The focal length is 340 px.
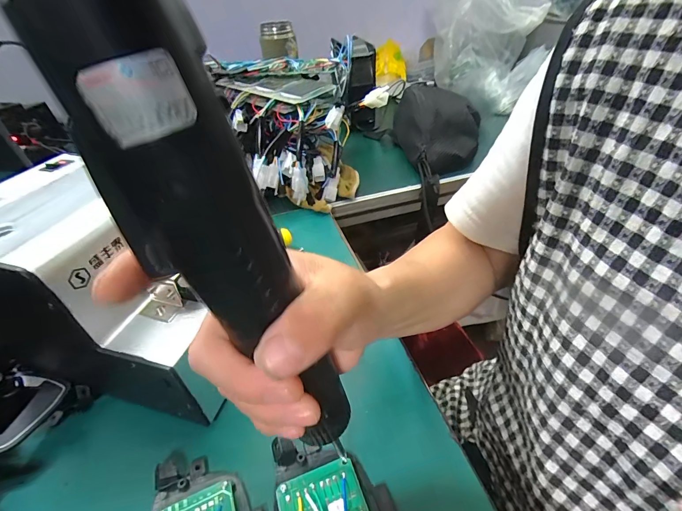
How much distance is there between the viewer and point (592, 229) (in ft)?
0.606

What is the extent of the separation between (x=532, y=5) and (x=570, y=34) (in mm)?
748

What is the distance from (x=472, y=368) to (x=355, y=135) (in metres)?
0.459

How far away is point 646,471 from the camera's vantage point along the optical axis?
166 mm

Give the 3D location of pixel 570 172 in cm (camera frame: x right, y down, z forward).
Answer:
(13.1, -4.7, 19.4)

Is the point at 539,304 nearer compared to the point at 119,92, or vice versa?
the point at 119,92

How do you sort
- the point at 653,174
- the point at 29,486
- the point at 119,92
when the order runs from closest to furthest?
1. the point at 119,92
2. the point at 653,174
3. the point at 29,486

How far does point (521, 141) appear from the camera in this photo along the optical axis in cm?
22.7

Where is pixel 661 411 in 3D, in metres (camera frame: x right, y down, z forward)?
(0.150, 0.073, 0.158)

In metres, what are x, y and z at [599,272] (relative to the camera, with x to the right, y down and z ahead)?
(0.136, 0.009, 0.179)

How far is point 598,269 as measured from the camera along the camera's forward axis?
0.180 m

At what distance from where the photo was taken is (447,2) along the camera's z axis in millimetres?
759

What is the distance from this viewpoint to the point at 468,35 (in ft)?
2.574

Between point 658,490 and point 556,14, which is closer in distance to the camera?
point 658,490

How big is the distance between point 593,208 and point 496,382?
7.06 inches

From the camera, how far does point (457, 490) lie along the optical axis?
0.693ft

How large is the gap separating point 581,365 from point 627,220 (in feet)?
0.265

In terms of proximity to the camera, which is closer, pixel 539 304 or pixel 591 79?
pixel 591 79

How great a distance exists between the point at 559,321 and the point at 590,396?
4.1 cm

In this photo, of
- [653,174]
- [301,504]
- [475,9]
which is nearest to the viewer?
[653,174]

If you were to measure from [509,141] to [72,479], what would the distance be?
1.248 feet

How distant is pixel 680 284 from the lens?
0.150 meters

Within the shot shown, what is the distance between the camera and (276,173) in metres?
0.442
